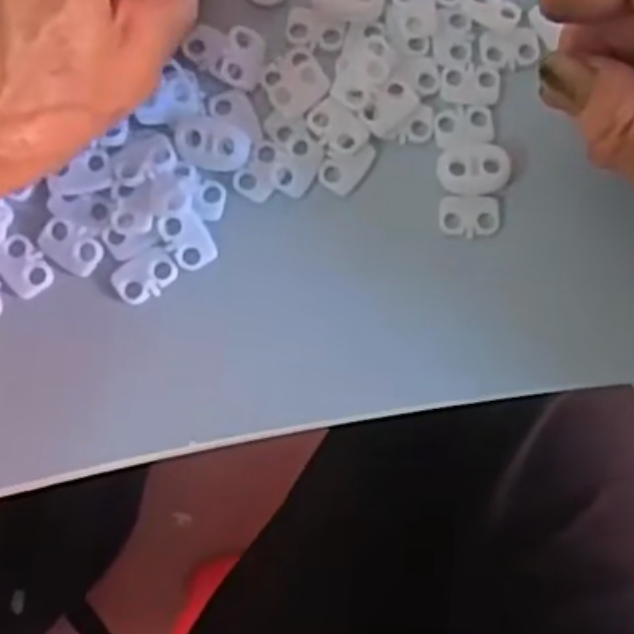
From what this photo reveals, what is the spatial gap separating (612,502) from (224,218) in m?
0.23

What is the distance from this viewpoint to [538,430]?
407 millimetres

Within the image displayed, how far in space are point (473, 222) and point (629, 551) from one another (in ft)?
0.66

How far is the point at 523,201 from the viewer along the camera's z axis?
0.28m

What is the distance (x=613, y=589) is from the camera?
0.39 metres

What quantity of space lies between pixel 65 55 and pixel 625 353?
0.17 m

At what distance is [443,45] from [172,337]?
4.74 inches

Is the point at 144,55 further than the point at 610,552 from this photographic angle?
No

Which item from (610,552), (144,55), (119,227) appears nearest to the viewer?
(144,55)

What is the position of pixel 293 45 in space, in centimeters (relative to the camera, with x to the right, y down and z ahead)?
(-0.6, -8.3, 28.7)

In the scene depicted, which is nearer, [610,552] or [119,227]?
[119,227]

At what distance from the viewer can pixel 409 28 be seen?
0.28 metres

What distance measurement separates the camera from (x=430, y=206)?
0.28 meters

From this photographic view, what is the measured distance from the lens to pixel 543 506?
40.5 cm

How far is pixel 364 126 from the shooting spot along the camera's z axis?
28.0cm

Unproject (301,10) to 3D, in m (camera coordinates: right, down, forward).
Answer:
(-0.004, -0.094, 0.287)

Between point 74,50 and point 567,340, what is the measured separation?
6.16 inches

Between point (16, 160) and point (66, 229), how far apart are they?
0.187 feet

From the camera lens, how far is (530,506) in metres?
0.41

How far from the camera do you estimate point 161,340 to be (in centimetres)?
28.0

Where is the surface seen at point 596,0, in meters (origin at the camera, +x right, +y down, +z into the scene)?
(0.070, -0.079, 0.226)

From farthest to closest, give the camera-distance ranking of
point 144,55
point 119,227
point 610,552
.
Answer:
point 610,552 → point 119,227 → point 144,55
